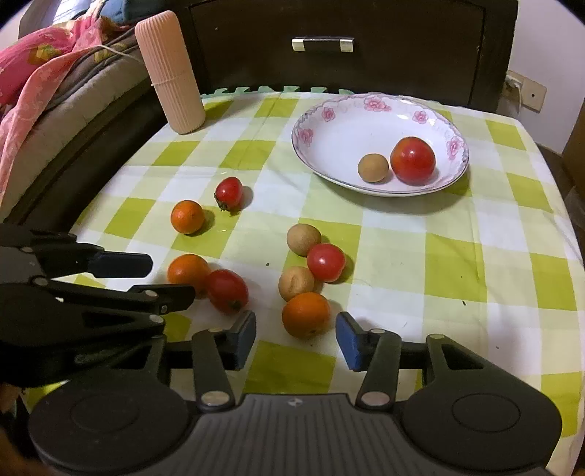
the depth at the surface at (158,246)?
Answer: Roughly 24.5cm.
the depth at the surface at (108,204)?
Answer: Roughly 29.1cm.
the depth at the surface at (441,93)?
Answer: Roughly 31.3cm.
